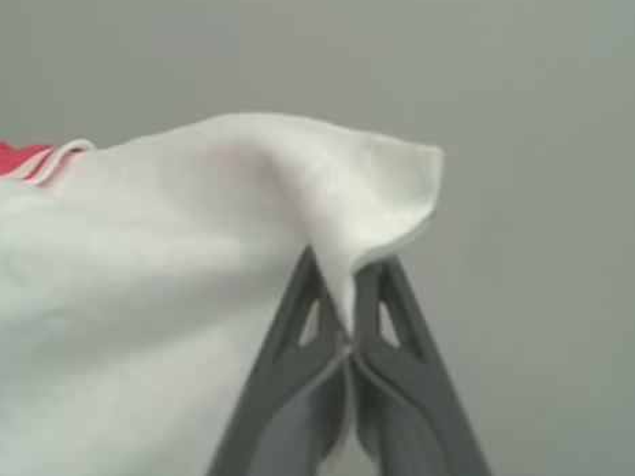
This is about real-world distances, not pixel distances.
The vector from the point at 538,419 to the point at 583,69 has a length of 31 centimeters.
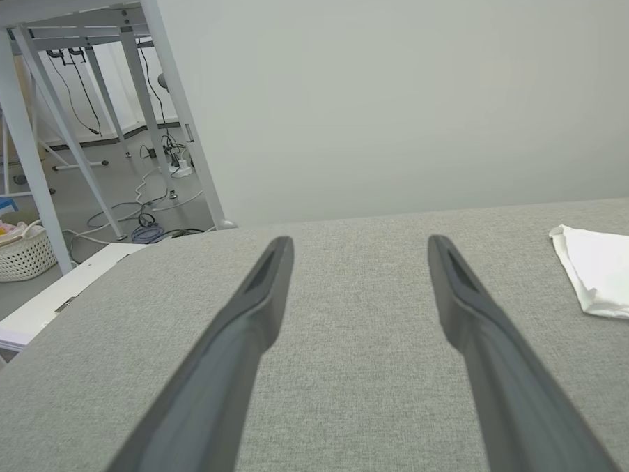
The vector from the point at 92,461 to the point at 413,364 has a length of 22 centimeters.
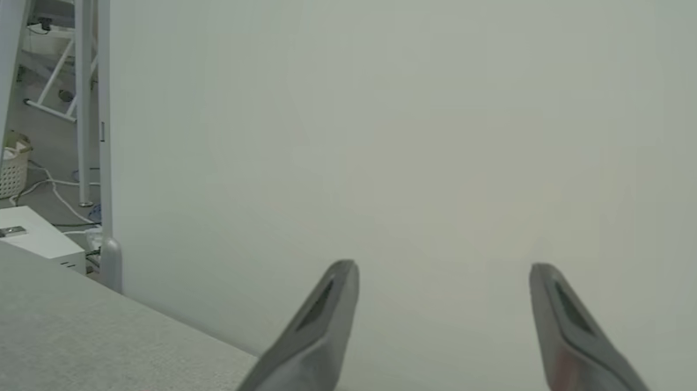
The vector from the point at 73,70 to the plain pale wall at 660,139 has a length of 284 centimeters.
